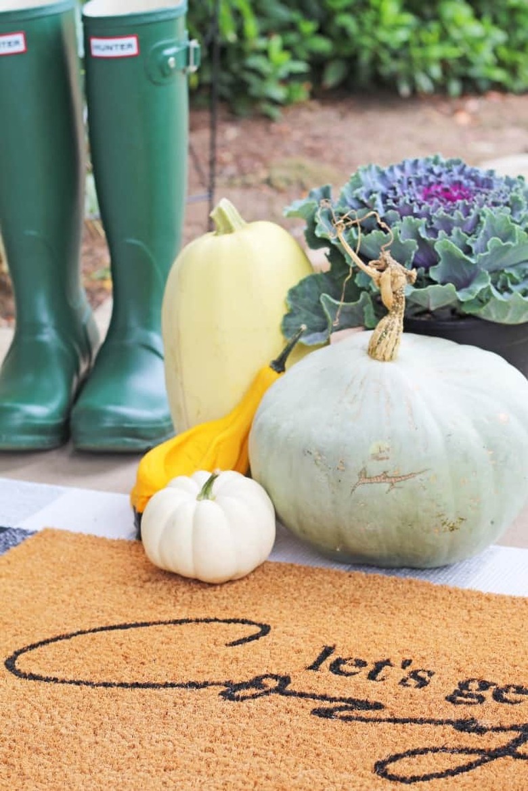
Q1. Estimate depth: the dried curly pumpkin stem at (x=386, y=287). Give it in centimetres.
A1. It's about 125 centimetres away.

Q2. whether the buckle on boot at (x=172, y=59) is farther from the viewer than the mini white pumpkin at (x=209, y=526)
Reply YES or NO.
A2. YES.

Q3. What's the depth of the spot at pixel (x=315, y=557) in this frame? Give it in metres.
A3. 1.31 metres.

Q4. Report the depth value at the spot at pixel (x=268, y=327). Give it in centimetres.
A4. About 138 centimetres from the camera.

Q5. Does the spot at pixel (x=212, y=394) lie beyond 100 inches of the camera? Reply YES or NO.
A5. NO.

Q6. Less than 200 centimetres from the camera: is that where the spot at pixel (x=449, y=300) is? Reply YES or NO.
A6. YES.

